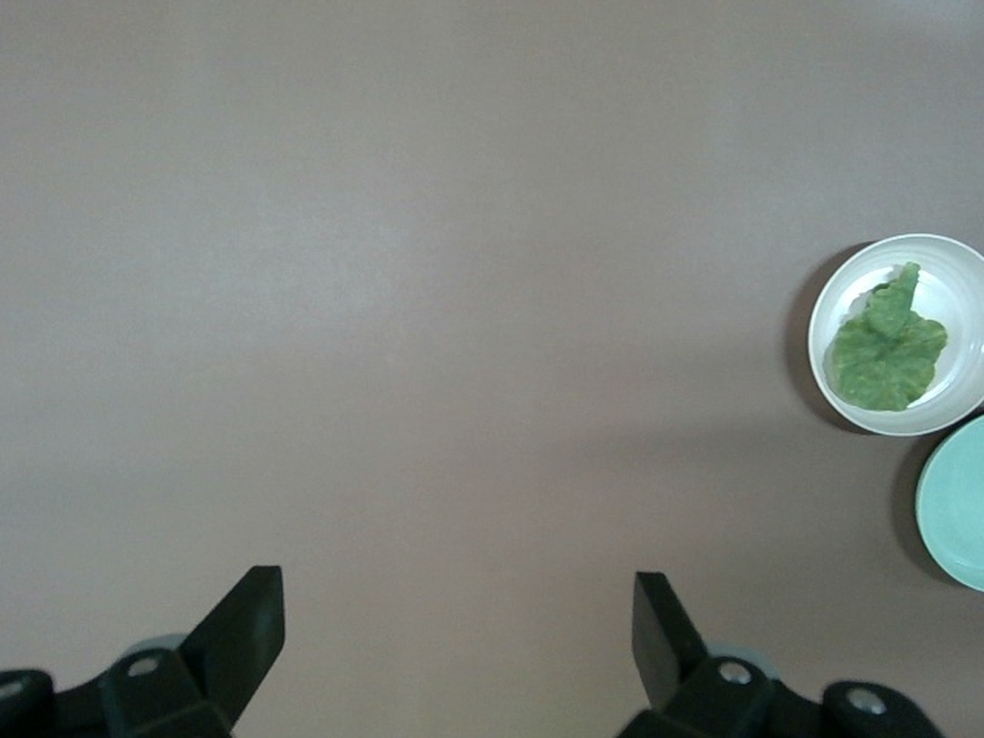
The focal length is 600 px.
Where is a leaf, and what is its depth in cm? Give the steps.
Location: (889, 345)
Endpoints: (858, 313), (932, 380)
Span in the image = √((932 - 858)² + (380 - 313)²) = 100 px
Real span ≈ 10.2 cm
Depth = focal length × real span / span in the image = 600 × 10.2 / 100 = 61.2 cm
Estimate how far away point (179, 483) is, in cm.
63.8
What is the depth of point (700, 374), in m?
0.614
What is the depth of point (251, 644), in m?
0.132
